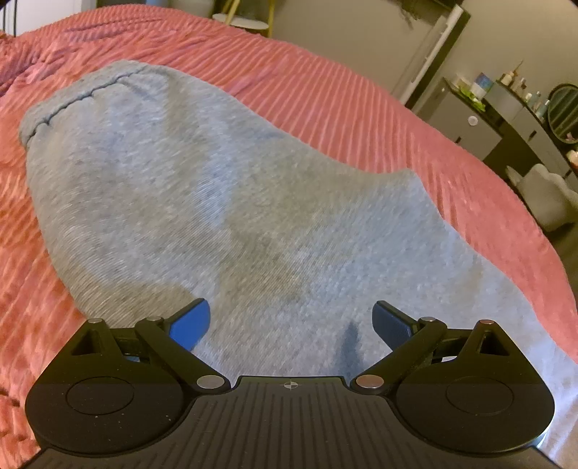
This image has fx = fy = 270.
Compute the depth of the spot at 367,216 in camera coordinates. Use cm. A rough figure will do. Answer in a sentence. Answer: From the lens, the spot at 367,216 is about 23 centimetres away.
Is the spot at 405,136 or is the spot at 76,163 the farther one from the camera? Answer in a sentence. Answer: Measured from the camera, the farther of the spot at 405,136 and the spot at 76,163 is the spot at 405,136.
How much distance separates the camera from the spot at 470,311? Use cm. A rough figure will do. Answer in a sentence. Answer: Measured from the camera, the spot at 470,311 is 25 centimetres away.
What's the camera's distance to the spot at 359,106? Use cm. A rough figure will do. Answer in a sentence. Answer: From the lens, the spot at 359,106 is about 41 centimetres away.
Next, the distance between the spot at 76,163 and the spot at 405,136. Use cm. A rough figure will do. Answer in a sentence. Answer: Taking depth into account, the spot at 76,163 and the spot at 405,136 are 46 centimetres apart.
